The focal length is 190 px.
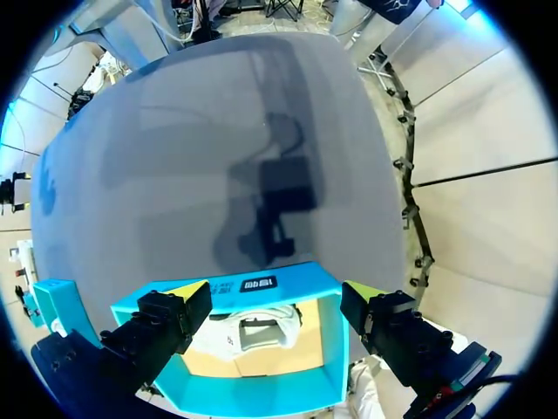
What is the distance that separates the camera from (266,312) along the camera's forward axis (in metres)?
0.251

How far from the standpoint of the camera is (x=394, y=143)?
1189 mm

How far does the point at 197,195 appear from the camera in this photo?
13.18 inches

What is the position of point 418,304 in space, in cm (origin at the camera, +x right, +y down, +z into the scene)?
(128.3, 82.5, 116.5)

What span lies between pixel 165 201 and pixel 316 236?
0.314 m

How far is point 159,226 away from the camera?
1.072ft

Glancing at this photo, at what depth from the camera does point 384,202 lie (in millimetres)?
363

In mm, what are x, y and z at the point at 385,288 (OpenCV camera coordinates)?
(260, 179, 361)

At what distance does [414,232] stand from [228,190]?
149.3 centimetres

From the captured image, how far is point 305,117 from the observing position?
0.353m

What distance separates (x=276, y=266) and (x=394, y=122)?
1584 millimetres

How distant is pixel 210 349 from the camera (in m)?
0.222

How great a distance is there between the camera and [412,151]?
3.933ft

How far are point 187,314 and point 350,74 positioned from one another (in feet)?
1.883

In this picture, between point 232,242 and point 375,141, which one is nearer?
point 232,242

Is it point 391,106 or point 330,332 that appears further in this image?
point 391,106

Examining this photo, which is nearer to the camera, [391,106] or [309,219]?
[309,219]
